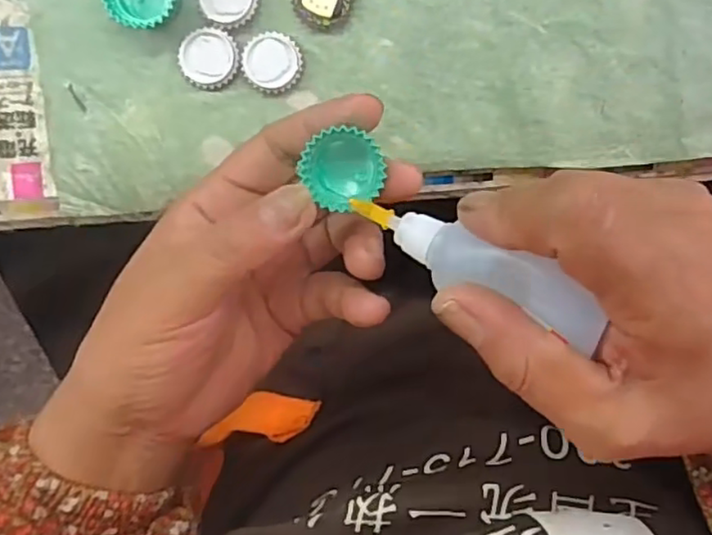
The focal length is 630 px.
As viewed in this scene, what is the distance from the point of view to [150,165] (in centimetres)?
31.7

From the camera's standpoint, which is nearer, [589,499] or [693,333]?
[693,333]

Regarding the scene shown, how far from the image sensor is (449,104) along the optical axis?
290mm

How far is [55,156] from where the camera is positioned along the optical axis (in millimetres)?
321

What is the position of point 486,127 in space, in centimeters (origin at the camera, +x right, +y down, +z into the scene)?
(6.2, -6.7, 28.9)

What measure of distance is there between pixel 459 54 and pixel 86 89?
17.6 cm

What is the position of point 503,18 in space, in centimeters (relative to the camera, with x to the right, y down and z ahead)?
(6.9, -11.8, 27.7)

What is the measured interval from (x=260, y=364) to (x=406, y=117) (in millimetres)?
128

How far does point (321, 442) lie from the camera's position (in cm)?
36.1

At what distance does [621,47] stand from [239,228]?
0.622 ft

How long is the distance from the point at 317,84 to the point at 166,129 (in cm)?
7.4

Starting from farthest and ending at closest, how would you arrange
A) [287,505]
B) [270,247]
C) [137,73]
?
1. [287,505]
2. [137,73]
3. [270,247]

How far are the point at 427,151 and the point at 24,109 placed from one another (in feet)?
0.62

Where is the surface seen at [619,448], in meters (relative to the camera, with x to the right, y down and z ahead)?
(0.080, 0.055, 0.188)

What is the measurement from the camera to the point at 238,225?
24.1 centimetres

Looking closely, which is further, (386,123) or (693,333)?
(386,123)

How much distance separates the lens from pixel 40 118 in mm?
321

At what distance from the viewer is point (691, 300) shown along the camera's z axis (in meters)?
0.16

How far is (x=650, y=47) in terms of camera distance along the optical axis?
26.6cm

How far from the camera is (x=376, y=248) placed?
0.25m

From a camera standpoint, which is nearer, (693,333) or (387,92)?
(693,333)

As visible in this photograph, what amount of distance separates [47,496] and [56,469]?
0.035 feet

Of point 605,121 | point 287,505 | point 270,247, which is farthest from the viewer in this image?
point 287,505
